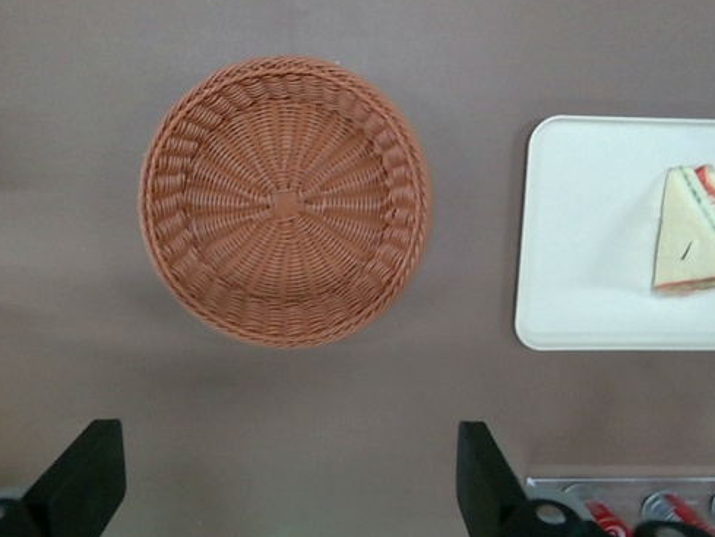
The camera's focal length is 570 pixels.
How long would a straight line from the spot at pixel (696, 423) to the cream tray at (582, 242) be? 279 millimeters
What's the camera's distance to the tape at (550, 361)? I don't see the tape anywhere in the frame.
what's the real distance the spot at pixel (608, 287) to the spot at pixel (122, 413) 585 millimeters
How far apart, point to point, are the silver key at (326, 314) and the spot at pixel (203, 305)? I'd need a view that shows the silver key, and this one doesn't.
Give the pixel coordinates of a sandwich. (699, 233)
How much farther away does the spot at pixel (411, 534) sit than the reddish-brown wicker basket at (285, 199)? 110 millimeters
